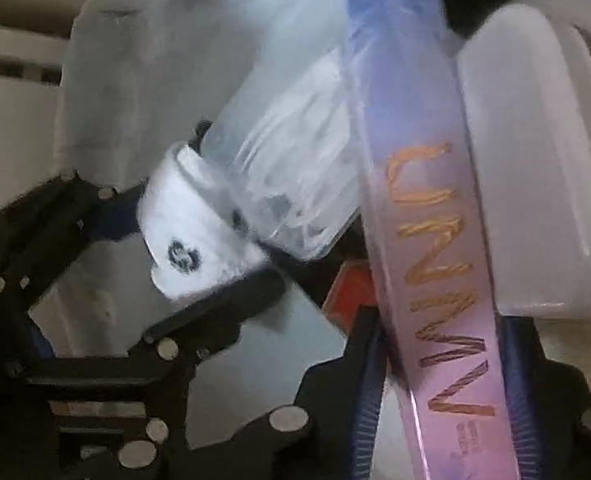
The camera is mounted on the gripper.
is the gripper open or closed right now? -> it's open
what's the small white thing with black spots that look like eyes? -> it looks like a little panda figure or soft toy.
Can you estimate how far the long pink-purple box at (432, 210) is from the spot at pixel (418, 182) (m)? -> 0.007
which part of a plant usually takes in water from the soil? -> the roots
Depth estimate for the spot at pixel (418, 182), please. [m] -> 0.108
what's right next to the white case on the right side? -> the long pink and purple box with gold lettering is next to it.
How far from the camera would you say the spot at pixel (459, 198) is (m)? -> 0.108
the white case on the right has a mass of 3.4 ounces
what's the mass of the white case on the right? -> 3.4 ounces
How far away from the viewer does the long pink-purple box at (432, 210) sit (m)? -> 0.108
